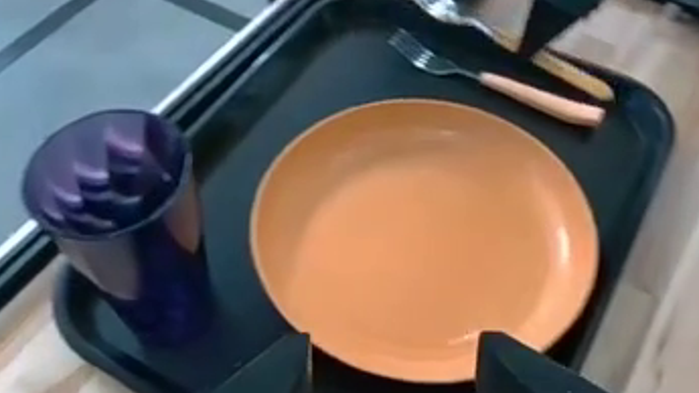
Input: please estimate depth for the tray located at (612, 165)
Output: Roughly 570 millimetres
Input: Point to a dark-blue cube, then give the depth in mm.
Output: Not visible
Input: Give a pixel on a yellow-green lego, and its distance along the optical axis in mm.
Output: Not in this picture
